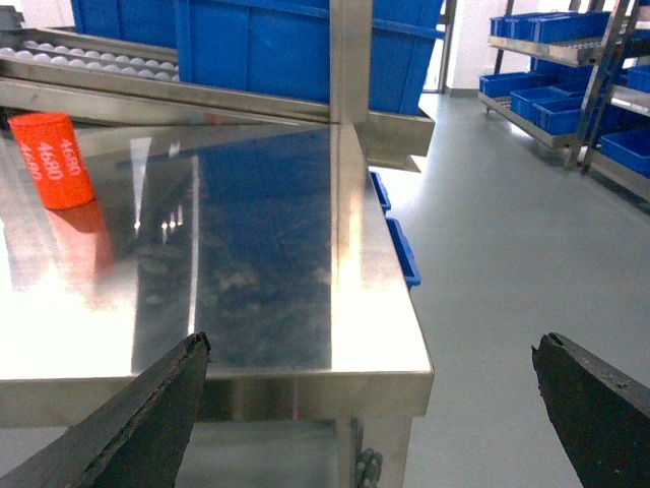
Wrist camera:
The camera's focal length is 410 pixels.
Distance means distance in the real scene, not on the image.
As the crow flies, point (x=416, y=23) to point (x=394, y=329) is 63.8 cm.
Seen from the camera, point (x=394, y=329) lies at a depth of 25.1 cm.
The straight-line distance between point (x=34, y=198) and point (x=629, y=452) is 51.6 cm.
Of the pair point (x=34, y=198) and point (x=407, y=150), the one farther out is point (x=407, y=150).
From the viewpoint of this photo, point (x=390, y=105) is 76.4 cm away.
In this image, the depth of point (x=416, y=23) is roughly 69.7 cm.
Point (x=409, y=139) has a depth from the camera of 76.7 cm.
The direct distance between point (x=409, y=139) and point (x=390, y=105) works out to 7.4 cm.
